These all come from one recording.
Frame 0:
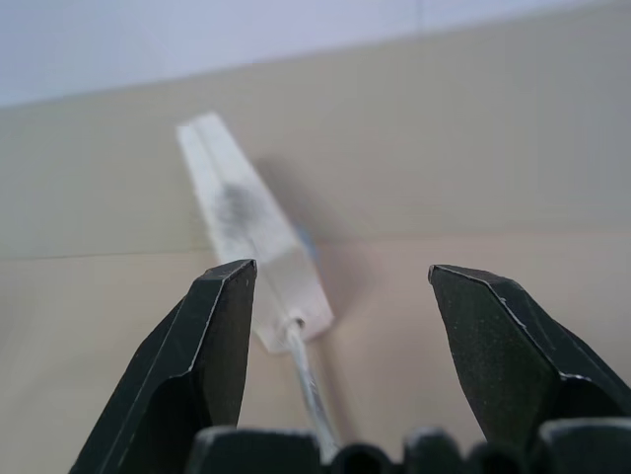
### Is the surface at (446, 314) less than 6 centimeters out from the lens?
No.

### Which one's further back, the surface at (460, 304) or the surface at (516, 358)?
The surface at (460, 304).

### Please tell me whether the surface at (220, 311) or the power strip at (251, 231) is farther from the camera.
The power strip at (251, 231).

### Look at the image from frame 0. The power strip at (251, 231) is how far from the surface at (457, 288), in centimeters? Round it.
11 centimeters.

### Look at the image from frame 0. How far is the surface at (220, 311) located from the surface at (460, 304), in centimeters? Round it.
5 centimeters.

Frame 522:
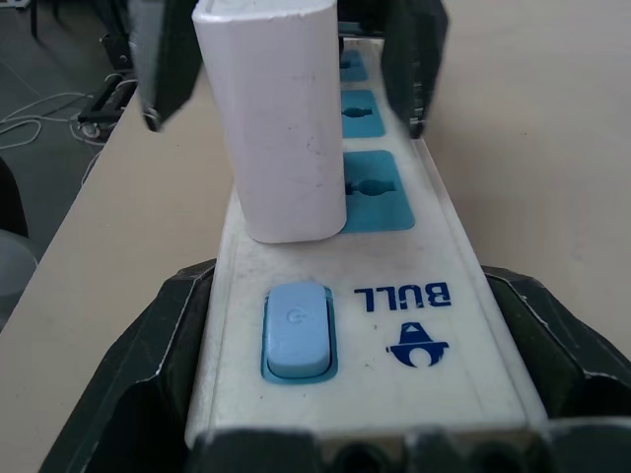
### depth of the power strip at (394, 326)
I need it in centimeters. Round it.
7 centimeters.

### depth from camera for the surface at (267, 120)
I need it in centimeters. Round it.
7 centimeters.

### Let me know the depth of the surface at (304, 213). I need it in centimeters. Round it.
8 centimeters.

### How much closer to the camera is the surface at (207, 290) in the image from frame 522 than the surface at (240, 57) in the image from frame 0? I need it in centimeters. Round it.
35 centimeters.

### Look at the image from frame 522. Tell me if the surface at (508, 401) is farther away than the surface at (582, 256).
No.

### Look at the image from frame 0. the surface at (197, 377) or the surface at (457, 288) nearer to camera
The surface at (197, 377).

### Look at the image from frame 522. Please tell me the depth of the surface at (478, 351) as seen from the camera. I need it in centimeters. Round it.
7 centimeters.

